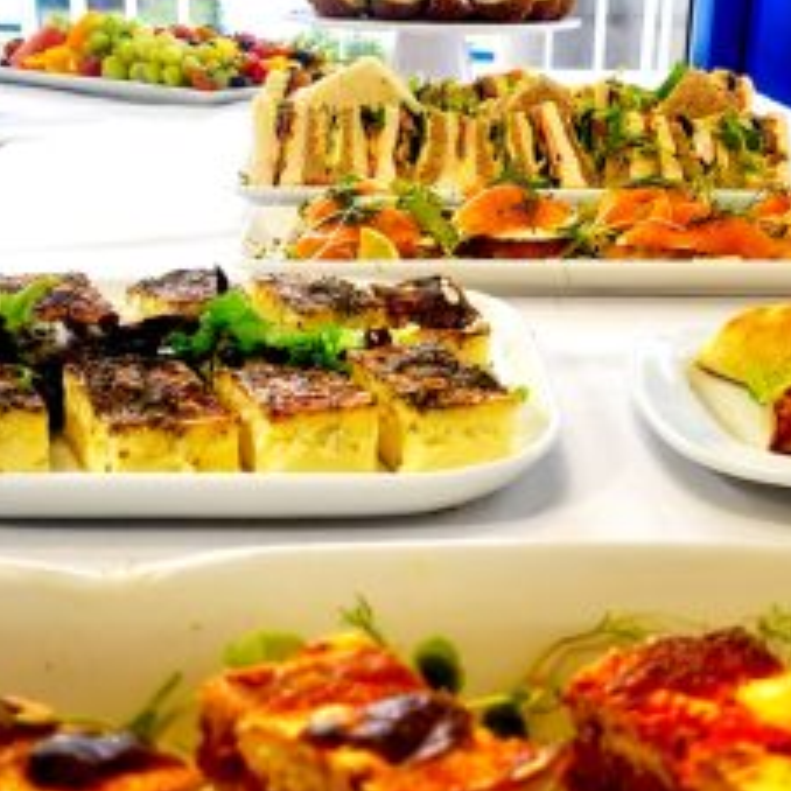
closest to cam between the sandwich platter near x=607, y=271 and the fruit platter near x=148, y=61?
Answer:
Going with the sandwich platter.
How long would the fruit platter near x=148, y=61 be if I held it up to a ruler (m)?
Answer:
Roughly 0.38 meters.
